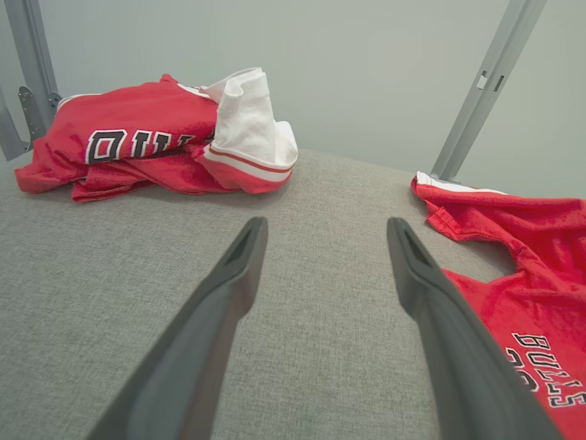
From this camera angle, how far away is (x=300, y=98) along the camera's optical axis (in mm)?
679

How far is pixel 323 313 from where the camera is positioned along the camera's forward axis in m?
0.210

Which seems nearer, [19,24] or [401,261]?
[401,261]

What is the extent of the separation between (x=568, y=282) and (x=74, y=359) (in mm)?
362

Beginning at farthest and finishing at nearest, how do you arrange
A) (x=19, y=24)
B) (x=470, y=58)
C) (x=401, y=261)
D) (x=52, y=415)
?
(x=19, y=24)
(x=470, y=58)
(x=52, y=415)
(x=401, y=261)

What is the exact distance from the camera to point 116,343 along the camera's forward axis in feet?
0.590

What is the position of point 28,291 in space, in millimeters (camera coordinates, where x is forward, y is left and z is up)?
(197, 167, -45)

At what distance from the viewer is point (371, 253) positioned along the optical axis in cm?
26.1

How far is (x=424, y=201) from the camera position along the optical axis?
34.1 cm

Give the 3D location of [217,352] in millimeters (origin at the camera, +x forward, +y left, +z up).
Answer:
(70, 17, -30)

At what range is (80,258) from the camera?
0.220 metres

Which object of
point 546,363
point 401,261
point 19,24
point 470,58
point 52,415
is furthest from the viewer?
point 19,24

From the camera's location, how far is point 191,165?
268mm

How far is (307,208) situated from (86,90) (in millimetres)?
727

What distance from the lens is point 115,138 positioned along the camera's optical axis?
246mm

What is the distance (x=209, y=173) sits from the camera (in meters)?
0.273

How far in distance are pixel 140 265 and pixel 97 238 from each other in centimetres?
4.6

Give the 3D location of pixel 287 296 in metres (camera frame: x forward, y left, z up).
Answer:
(0.216, 0.004, -0.054)

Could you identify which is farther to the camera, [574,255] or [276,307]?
[574,255]

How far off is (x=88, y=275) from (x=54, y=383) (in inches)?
2.76

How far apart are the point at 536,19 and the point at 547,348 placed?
26.12 inches

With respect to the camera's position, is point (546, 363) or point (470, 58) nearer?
point (546, 363)

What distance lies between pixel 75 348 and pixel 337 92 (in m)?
0.643
